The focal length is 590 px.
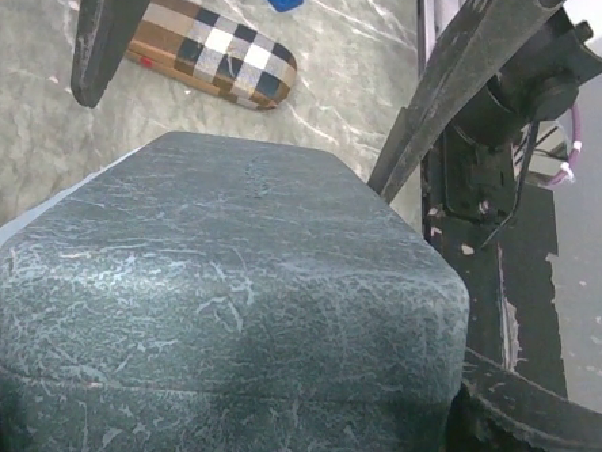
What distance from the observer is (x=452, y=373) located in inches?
3.21

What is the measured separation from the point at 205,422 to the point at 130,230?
3.0 cm

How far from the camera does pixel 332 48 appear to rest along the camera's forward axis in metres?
0.55

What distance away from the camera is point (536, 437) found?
0.07 m

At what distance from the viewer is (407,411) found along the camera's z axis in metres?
0.08

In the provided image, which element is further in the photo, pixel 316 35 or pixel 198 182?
pixel 316 35

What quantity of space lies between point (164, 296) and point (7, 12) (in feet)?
1.59

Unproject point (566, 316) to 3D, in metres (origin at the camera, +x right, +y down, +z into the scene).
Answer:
(0.222, 0.077, 0.505)

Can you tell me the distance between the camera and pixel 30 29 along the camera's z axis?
18.25 inches

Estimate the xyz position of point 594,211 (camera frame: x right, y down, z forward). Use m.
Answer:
(0.274, -0.014, 0.564)

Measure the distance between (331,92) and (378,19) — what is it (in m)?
0.11

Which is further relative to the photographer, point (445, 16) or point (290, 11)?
point (445, 16)

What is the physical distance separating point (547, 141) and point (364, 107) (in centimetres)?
18.5

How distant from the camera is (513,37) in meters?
0.15

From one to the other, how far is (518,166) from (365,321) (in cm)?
51.1

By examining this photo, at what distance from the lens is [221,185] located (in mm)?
119

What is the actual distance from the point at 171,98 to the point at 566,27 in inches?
11.72

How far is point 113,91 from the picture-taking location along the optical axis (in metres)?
0.46

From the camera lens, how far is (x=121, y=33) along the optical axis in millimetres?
171

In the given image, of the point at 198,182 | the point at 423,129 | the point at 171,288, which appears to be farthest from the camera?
the point at 423,129

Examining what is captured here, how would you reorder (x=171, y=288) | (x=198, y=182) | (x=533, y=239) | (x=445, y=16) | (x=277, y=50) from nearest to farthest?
(x=171, y=288), (x=198, y=182), (x=277, y=50), (x=533, y=239), (x=445, y=16)

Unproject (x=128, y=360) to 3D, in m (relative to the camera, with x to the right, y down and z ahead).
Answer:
(-0.023, 0.018, 0.076)

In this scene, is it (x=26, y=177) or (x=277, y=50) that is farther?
(x=277, y=50)
